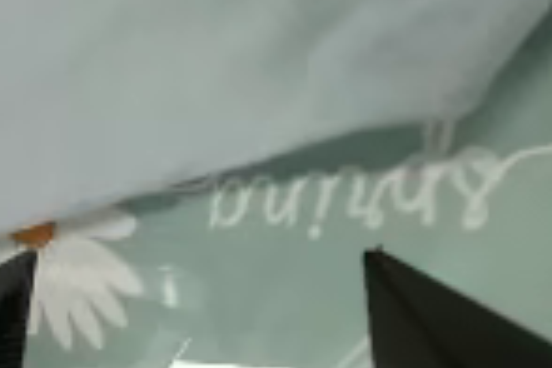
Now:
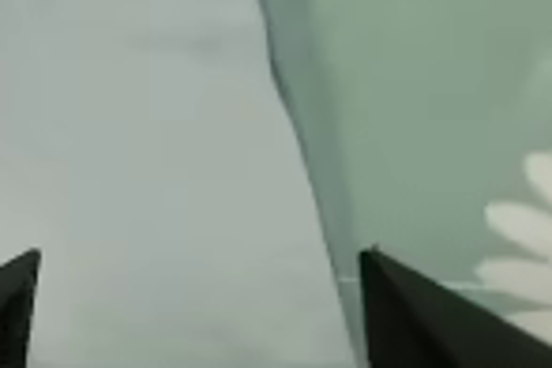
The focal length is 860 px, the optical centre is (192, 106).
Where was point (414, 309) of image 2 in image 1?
on the gripper
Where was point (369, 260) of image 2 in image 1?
on the gripper
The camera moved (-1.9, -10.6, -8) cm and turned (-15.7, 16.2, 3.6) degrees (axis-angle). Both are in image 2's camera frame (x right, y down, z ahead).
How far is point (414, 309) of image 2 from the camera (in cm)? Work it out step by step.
Same point in image 1: it moves with the camera, so can't triangulate
Depth ≈ 16.1 cm
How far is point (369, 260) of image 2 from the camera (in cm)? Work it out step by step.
Same point in image 1: it moves with the camera, so can't triangulate
Depth ≈ 19.0 cm
